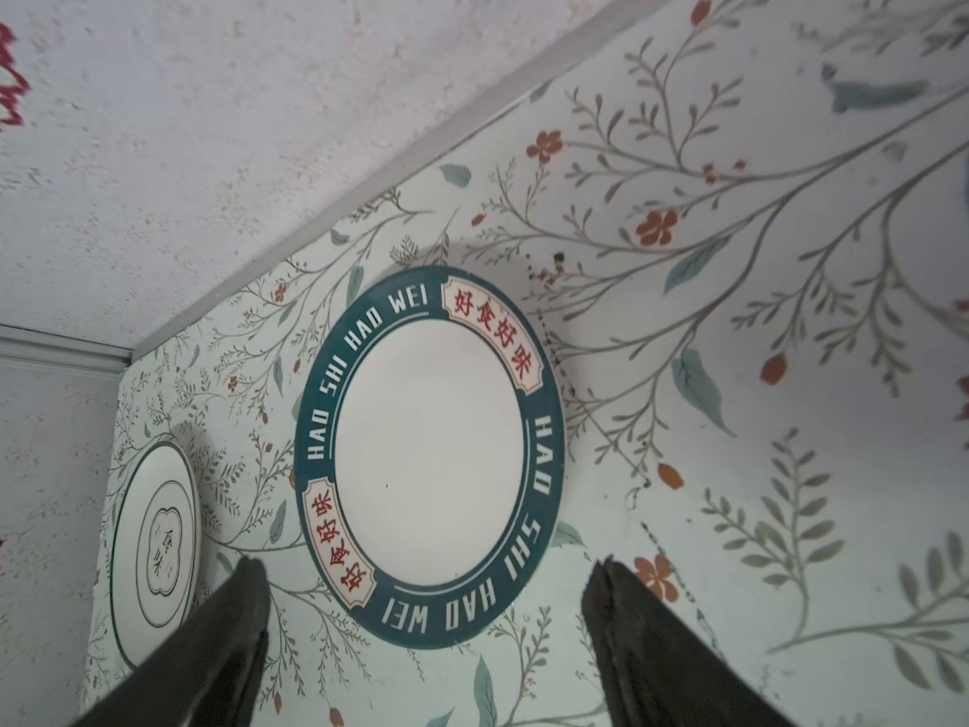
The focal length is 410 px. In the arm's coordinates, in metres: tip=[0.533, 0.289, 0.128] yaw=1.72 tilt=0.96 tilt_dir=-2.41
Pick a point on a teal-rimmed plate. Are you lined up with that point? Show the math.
Teal-rimmed plate: pixel (430, 455)
Spot straight below the gripper: (587, 544)
Error right in the picture ≈ -0.081 m
Error up in the picture ≈ 0.038 m
Picture right, in the arm's axes = (cos(yaw), sin(yaw)) = (cos(1.72), sin(1.72)) = (-0.149, 0.989)
Picture up, in the arm's axes = (-sin(yaw), cos(yaw)) = (-0.989, -0.149)
Move = error right * picture right + error up * picture up = -0.081 * (-0.149, 0.989) + 0.038 * (-0.989, -0.149) = (-0.026, -0.086) m
Goal = tip + move = (0.533, 0.289) + (-0.026, -0.086) = (0.507, 0.203) m
Length of the move = sqrt((-0.026)^2 + (-0.086)^2) = 0.090 m
Lined up (within 0.02 m)? 0.090 >= 0.02, so no
